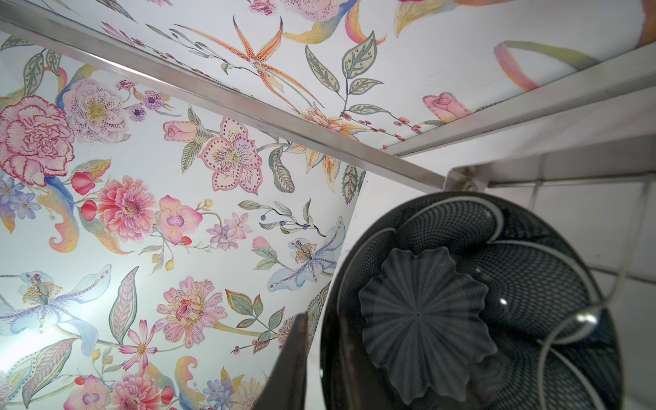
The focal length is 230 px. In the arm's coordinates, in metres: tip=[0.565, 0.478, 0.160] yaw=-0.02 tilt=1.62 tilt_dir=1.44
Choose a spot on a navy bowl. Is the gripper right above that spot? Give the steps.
Navy bowl: at (426, 319)
Where the gripper would land: (501, 386)
Offset right in the image ≈ 0.001 m
Offset up in the image ≈ 0.025 m
Image right, in the arm's axes = (cos(yaw), sin(yaw)) = (cos(-0.02), sin(-0.02)) = (1.000, -0.020)
Image up, in the arm's axes = (-sin(yaw), cos(yaw)) = (0.020, 1.000)
Move = offset right * image right + offset up * image up = 0.001 * (1.000, -0.020) + 0.025 * (0.020, 1.000) = (0.002, 0.025) m
New position = tip + move = (0.565, 0.478) + (0.002, 0.025) = (0.567, 0.503) m
Length of the move = sqrt(0.002^2 + 0.025^2) = 0.025 m
Lined up (within 0.02 m)? 0.025 >= 0.02, so no
